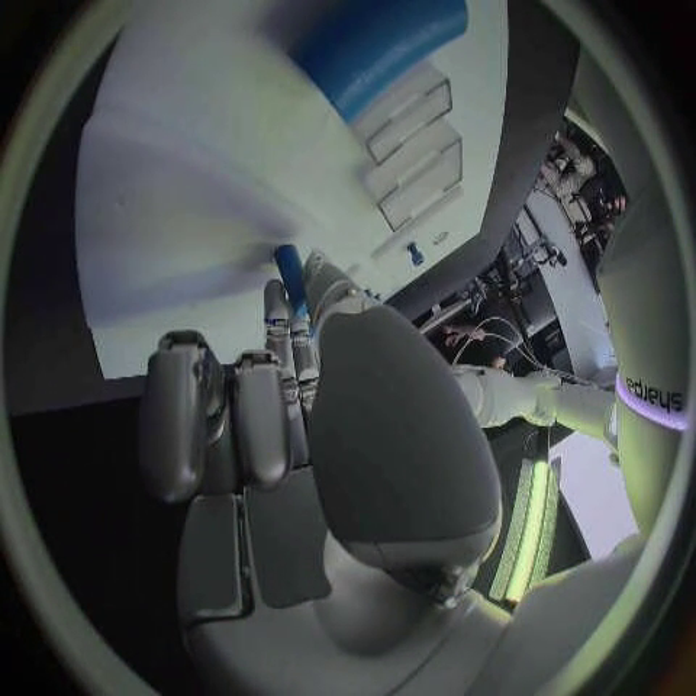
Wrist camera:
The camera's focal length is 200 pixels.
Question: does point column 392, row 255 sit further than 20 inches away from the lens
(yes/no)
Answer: No

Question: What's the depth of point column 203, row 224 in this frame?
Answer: About 8.4 centimeters

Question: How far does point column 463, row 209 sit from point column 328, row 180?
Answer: About 18.3 centimeters

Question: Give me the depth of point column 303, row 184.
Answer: About 9.9 centimeters

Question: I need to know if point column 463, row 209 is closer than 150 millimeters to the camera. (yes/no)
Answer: No

